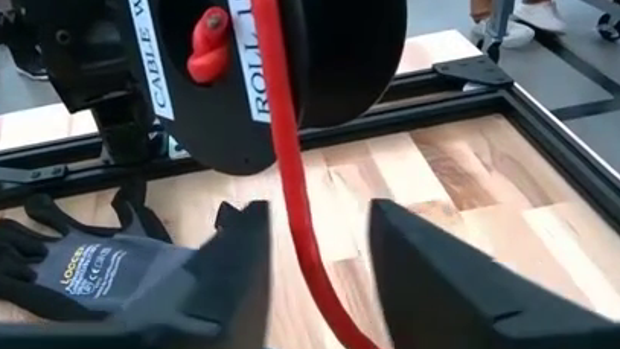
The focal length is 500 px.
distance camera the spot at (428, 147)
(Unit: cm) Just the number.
47.1

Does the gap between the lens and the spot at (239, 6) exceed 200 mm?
no

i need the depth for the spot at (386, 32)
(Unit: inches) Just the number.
4.1

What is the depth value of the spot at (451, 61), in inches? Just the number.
21.3

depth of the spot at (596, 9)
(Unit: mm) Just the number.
2335

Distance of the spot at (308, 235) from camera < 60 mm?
no

